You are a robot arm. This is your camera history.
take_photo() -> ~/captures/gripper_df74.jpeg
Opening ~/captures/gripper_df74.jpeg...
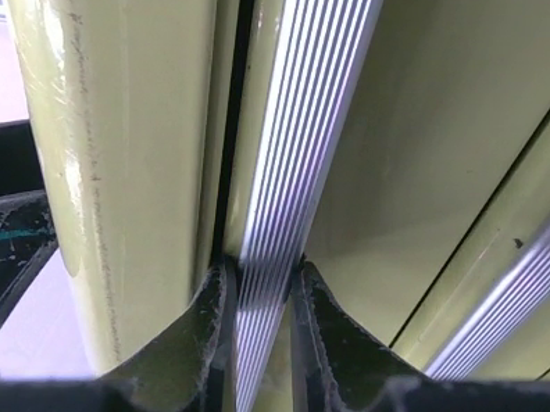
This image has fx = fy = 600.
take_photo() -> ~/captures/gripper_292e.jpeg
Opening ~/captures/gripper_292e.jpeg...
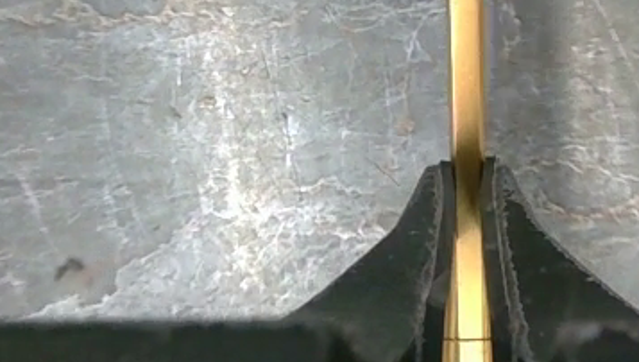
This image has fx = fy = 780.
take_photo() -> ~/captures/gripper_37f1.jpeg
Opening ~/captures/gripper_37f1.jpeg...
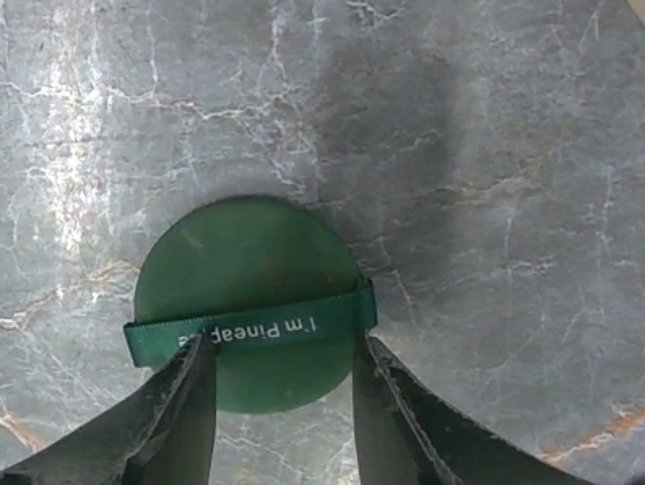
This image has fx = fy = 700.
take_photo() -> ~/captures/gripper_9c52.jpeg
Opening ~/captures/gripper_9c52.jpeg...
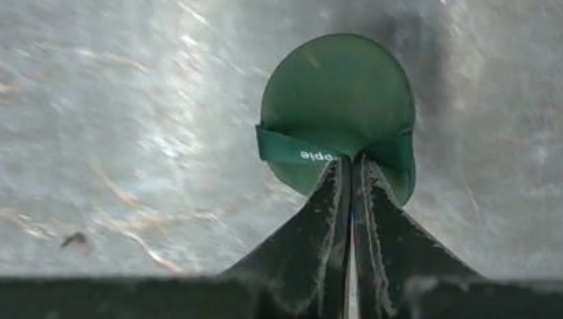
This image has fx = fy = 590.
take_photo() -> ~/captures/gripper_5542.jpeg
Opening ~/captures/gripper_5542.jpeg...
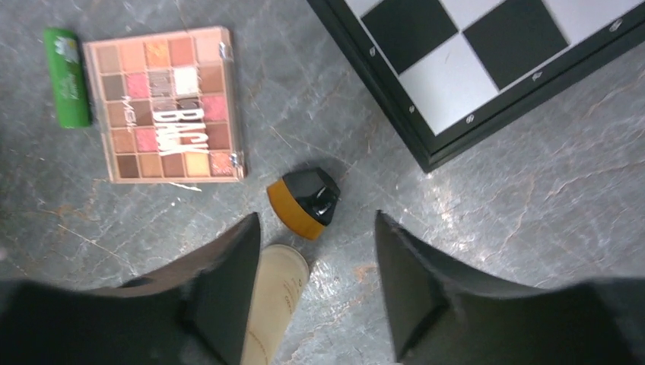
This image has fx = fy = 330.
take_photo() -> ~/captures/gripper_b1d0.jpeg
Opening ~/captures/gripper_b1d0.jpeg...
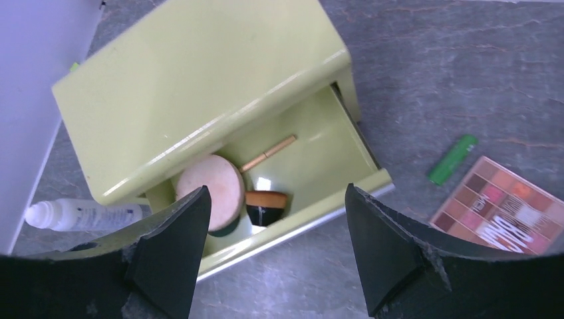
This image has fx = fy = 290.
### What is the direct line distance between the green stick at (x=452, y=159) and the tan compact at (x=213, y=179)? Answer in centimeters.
~28.0 cm.

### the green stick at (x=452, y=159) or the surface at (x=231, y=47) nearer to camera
The surface at (x=231, y=47).

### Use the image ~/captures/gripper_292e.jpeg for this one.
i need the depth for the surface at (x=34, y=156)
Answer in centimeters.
~19.2 cm.

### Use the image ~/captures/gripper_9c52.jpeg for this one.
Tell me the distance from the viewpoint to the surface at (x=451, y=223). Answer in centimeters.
~20.2 cm.

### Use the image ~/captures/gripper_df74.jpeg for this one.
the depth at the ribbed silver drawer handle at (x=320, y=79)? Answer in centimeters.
~9.5 cm.

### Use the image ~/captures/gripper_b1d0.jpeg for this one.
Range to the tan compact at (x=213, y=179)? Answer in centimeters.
~33.5 cm.

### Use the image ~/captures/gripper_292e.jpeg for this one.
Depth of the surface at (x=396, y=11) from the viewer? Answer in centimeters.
~16.3 cm.

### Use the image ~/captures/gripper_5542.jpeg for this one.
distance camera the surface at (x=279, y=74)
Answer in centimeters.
~21.6 cm.

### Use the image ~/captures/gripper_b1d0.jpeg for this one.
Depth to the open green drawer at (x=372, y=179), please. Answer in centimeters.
~24.7 cm.

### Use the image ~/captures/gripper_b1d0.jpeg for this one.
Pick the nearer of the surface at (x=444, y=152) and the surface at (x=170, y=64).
The surface at (x=170, y=64).

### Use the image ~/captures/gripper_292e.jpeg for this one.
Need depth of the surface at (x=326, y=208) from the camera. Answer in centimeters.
~18.2 cm.

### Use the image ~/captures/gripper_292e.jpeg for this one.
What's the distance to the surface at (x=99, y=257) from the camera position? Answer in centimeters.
~19.8 cm.

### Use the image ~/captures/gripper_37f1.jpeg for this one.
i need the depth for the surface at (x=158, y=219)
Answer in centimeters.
~15.2 cm.

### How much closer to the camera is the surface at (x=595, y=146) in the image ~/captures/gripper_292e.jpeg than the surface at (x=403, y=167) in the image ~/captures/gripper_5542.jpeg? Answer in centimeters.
5.0 cm.

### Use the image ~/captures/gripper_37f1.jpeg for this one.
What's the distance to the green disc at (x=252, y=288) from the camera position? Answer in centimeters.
~14.9 cm.

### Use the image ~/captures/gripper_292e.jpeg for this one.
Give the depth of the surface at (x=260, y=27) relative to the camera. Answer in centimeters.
~17.1 cm.

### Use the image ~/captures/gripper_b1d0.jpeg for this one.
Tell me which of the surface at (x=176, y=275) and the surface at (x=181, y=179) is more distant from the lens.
The surface at (x=181, y=179).

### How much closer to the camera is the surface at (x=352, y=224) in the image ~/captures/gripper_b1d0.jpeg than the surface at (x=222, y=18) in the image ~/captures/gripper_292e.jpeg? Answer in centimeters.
3.4 cm.

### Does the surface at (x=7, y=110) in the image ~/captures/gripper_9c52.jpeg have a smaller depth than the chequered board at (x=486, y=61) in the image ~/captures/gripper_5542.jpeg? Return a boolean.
False

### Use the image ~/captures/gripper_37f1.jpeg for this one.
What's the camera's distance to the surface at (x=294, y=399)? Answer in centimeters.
~16.1 cm.

